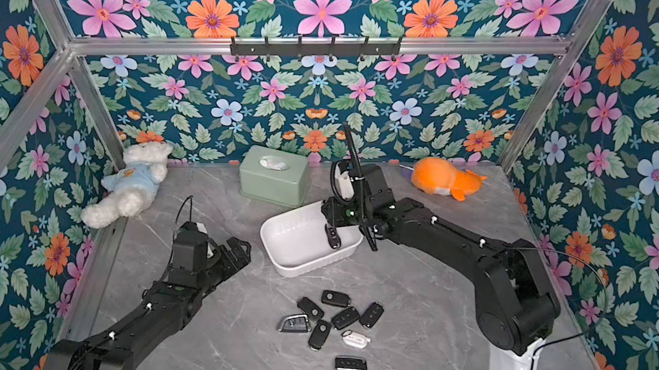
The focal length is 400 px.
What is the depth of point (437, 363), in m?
0.858
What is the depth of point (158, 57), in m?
0.987
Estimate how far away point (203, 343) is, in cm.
89.5
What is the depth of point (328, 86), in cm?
105.5
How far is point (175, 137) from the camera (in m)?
1.183
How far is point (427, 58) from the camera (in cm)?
99.8
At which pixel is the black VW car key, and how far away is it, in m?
(319, 335), 0.888 m
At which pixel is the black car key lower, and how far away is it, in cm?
(346, 363), 83.8 cm
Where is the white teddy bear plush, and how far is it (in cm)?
(130, 191), 97.4 cm
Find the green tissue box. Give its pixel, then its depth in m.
(268, 175), 1.086 m
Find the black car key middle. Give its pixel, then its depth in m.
(334, 298), 0.941 m
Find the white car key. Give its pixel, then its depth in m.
(358, 340), 0.875 m
